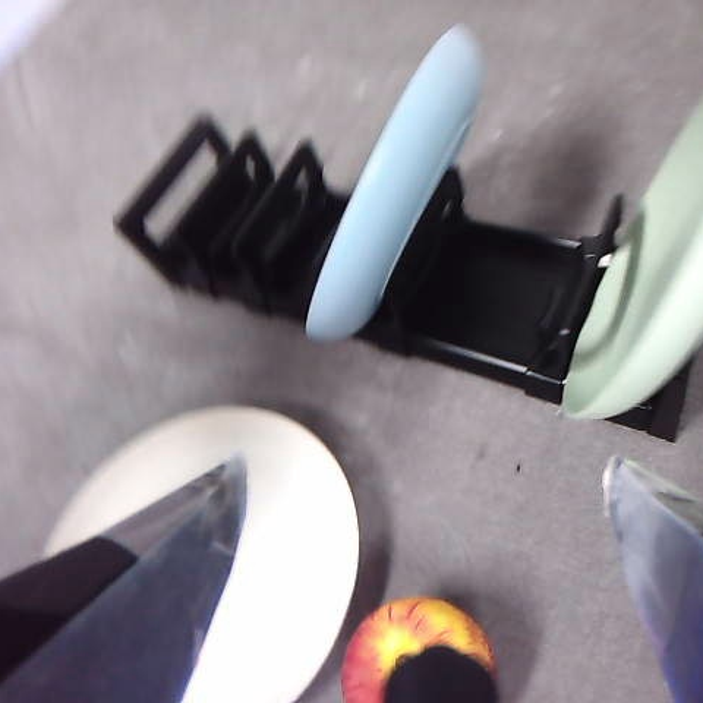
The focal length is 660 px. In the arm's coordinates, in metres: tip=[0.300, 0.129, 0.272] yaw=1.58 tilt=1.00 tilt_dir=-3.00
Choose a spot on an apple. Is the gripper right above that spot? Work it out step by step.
Apple: pixel (409, 629)
Where the gripper would land: (529, 688)
Offset right in the image ~ -0.050 m
Offset up in the image ~ 0.016 m
Image right, in the arm's axes = (cos(yaw), sin(yaw)) = (cos(1.58), sin(1.58)) = (-0.009, 1.000)
Image up, in the arm's axes = (-sin(yaw), cos(yaw)) = (-1.000, -0.009)
Move = offset right * image right + offset up * image up = -0.050 * (-0.009, 1.000) + 0.016 * (-1.000, -0.009) = (-0.016, -0.050) m
Target = tip + move = (0.300, 0.129) + (-0.016, -0.050) = (0.284, 0.079) m
Length of the move = sqrt((-0.016)**2 + (-0.050)**2) = 0.052 m
Lined up (within 0.02 m)? 0.052 >= 0.02, so no
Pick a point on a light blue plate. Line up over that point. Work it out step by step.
Light blue plate: pixel (419, 145)
Where the gripper would land: (529, 688)
Offset right in the image ~ -0.018 m
Offset up in the image ~ 0.198 m
Image right, in the arm's axes = (cos(yaw), sin(yaw)) = (cos(1.58), sin(1.58)) = (-0.009, 1.000)
Image up, in the arm's axes = (-sin(yaw), cos(yaw)) = (-1.000, -0.009)
Move = offset right * image right + offset up * image up = -0.018 * (-0.009, 1.000) + 0.198 * (-1.000, -0.009) = (-0.198, -0.020) m
Target = tip + move = (0.300, 0.129) + (-0.198, -0.020) = (0.102, 0.109) m
Length of the move = sqrt((-0.198)**2 + (-0.020)**2) = 0.199 m
Lined up before the move (within 0.02 m)? 0.199 >= 0.02, so no
